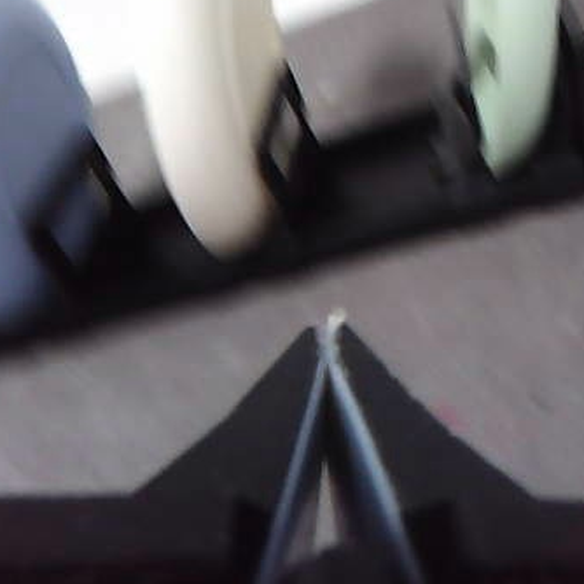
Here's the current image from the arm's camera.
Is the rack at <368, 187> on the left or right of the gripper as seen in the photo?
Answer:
right
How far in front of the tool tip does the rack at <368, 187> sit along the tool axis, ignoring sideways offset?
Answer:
~324mm
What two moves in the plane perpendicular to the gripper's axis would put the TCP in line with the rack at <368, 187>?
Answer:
23mm to the right and 95mm down
